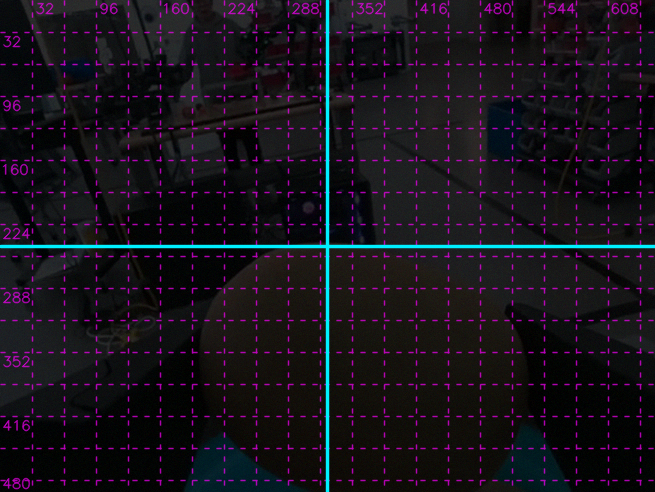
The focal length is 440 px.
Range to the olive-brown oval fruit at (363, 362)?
8 cm
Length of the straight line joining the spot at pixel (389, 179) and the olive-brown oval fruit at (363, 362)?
363 cm
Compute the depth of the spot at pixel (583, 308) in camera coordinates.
192 cm
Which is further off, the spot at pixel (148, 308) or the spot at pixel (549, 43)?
the spot at pixel (549, 43)
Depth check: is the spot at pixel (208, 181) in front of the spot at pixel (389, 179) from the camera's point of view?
yes
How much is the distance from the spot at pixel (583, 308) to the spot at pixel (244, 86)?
223 cm
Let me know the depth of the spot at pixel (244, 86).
275 cm
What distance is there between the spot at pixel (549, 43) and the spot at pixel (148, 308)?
307 cm
